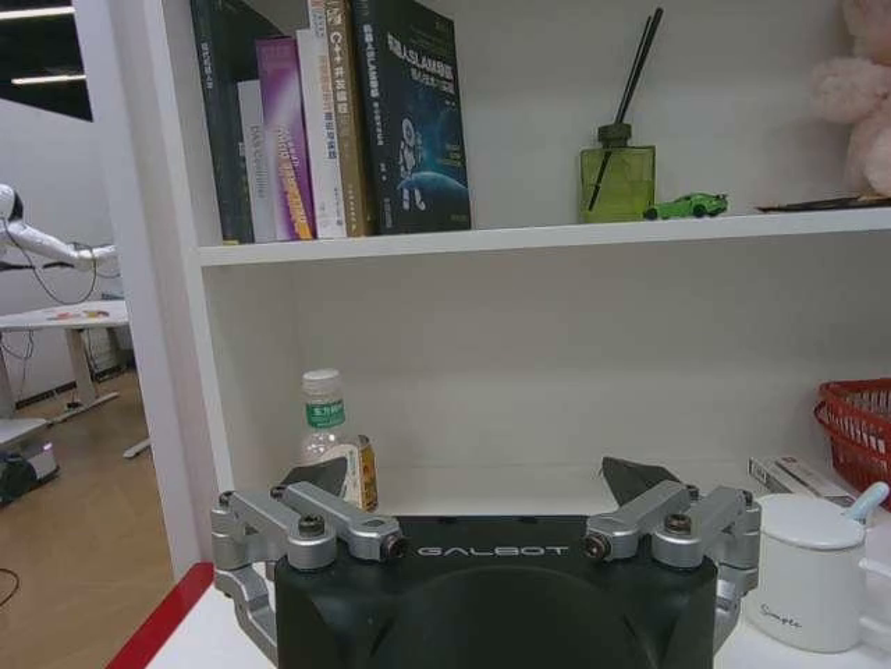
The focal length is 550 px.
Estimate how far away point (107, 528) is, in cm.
207.9
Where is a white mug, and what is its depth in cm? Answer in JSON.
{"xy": [805, 602], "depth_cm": 41.2}
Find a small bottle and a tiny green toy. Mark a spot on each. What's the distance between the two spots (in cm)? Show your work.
Small bottle: at (323, 396), depth ≈ 55.2 cm
Tiny green toy: at (698, 205), depth ≈ 51.2 cm
Offset across the image ≈ 40.2 cm
Depth offset = 55.2 - 51.2 = 4.0 cm
Straight-line distance = √(offset across the image² + depth offset²) = √(40.2² + 4.0²) = 40.4 cm
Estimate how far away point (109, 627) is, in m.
1.54
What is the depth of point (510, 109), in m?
0.67
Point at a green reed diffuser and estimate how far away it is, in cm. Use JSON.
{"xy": [617, 170], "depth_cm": 64.2}
